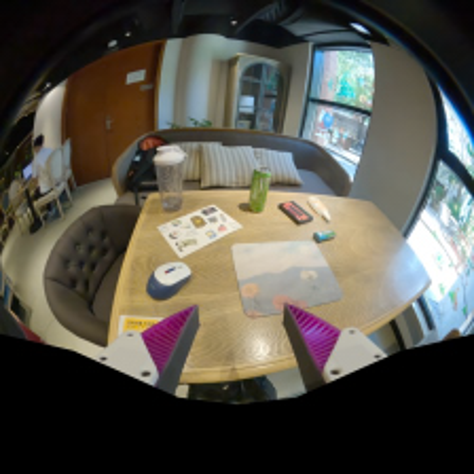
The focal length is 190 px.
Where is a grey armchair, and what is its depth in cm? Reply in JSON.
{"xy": [89, 265], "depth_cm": 59.6}
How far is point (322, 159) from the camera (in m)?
1.485
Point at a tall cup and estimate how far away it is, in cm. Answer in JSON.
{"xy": [170, 174], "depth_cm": 50.4}
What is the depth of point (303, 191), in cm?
128.4
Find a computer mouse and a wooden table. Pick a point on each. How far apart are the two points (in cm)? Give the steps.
Computer mouse: pixel (172, 276), depth ≈ 36.6 cm
Wooden table: pixel (360, 265), depth ≈ 48.0 cm
Gap across the image ≈ 52.2 cm
Depth gap = 48.0 - 36.6 = 11.4 cm
Straight-line distance = sqrt(gap across the image^2 + depth gap^2) = sqrt(52.2^2 + 11.4^2) = 53.4 cm
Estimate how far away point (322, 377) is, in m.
0.057
